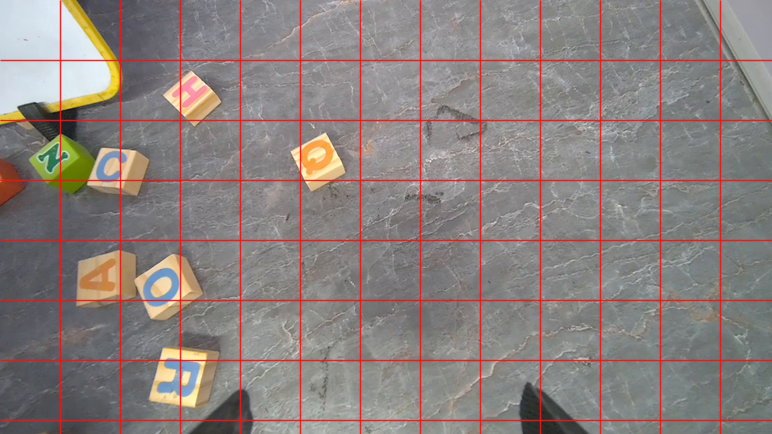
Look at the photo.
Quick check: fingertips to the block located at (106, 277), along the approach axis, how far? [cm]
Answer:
Close to 11.1 cm.
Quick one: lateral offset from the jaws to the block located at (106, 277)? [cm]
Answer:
Probably 19.2 cm to the left.
